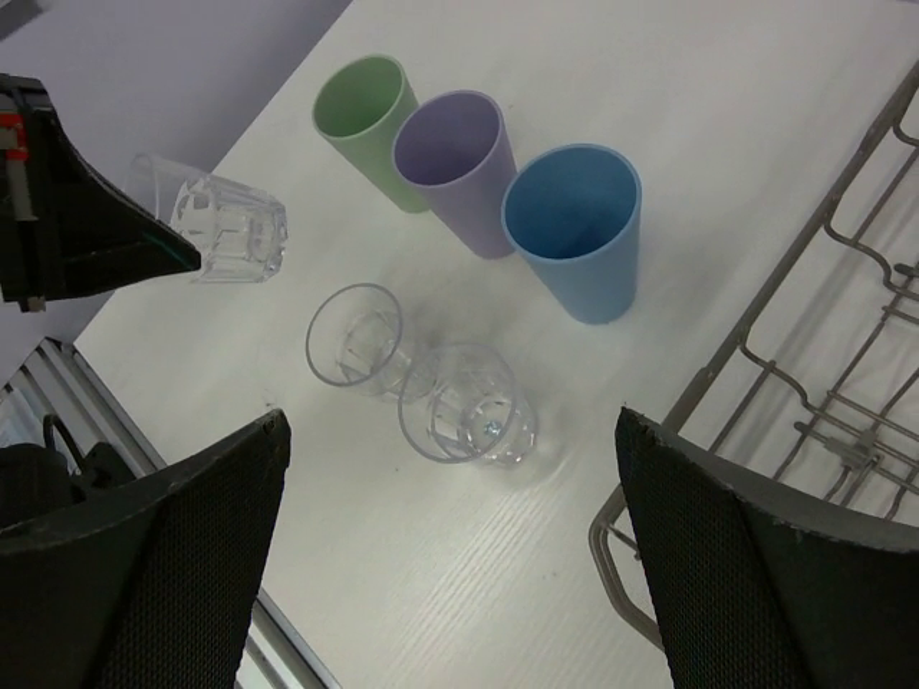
Q1. If a wiper moved rightward across the whole photo, which would it pass later, the blue tumbler at column 572, row 204 or the mint green tumbler at column 362, row 106?
A1. The blue tumbler.

Q2. If this photo were mirrored left-to-right, would the blue tumbler at column 572, row 204 then appear to the left of the mint green tumbler at column 362, row 106?
A2. Yes.

